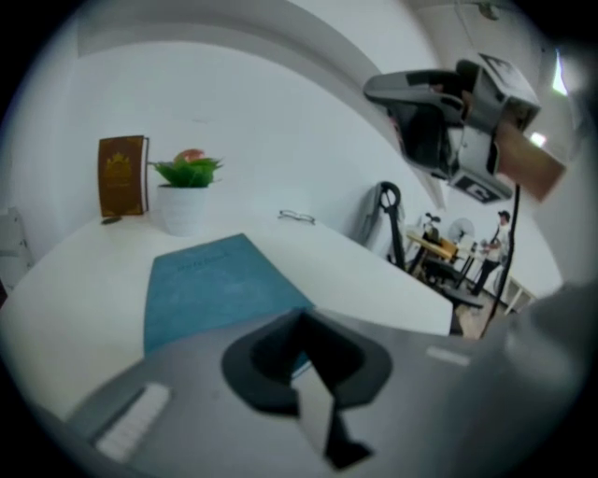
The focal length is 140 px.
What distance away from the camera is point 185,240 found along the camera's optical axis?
9.30 inches

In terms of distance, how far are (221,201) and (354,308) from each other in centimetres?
47.3

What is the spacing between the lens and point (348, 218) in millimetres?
804

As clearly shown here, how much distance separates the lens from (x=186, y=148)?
0.989ft

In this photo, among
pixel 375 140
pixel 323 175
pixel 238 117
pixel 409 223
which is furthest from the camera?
pixel 409 223

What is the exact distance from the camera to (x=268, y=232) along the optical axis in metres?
0.372

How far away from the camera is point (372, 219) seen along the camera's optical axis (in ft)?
2.734

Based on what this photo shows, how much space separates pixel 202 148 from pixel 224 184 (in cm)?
13.1

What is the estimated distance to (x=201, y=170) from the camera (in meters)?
0.209

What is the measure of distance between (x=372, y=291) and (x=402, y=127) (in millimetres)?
250

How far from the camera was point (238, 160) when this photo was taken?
1.308ft

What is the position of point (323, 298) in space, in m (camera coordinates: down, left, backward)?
(0.086, -0.033, -0.194)

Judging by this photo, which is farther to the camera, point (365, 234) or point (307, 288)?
point (365, 234)

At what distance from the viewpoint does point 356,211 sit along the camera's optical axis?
81.5 cm

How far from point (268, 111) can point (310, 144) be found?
201 millimetres

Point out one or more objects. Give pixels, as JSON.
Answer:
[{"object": "notebook", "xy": [209, 286]}]

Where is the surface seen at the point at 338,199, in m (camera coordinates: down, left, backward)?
(-0.206, -0.195, -0.696)
